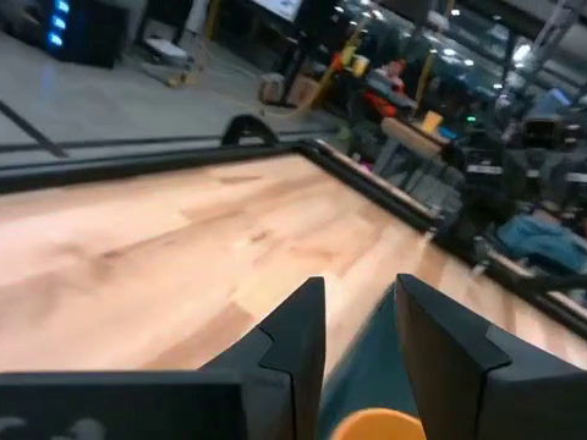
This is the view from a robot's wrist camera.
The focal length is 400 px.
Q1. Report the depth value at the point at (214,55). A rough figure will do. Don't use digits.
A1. eighteen feet

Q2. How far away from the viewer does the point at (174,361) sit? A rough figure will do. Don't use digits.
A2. one foot

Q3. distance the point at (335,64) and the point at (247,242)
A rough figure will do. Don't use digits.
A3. fourteen feet

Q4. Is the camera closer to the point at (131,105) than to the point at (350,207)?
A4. no

